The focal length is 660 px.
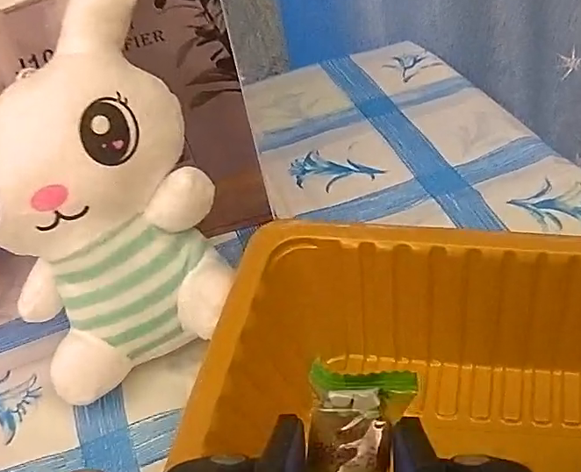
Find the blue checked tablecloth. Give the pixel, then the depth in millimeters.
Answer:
(411, 145), 455 millimeters

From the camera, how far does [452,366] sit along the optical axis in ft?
0.998

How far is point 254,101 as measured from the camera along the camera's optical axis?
540 mm

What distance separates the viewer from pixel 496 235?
0.900ft

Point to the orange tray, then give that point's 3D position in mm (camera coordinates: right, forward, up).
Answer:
[541,278], at (108, 269, -18)

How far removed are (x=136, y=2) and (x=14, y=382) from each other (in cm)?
21.8

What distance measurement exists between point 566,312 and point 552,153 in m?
0.178

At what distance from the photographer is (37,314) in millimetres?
319

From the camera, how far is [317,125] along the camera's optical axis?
0.494 metres

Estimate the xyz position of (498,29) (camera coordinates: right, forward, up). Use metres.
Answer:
(0.188, 0.563, 0.193)

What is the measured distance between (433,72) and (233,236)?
0.241 m

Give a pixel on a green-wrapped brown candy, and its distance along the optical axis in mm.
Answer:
[352, 432], 148 mm

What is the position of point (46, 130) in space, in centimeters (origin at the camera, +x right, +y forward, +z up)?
(-10.8, 27.5, 4.7)

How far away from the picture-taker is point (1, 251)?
17.60 inches

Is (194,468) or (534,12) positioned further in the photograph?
(534,12)

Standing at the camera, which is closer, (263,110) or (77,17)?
(77,17)

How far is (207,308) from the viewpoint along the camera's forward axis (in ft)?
1.012

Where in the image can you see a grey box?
[155,67]

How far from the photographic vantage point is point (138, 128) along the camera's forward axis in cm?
28.6

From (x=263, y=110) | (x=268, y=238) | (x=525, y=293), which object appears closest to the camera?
(x=525, y=293)

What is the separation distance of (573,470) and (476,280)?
0.096 metres

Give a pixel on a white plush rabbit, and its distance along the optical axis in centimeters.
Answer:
(92, 190), 28.2 centimeters
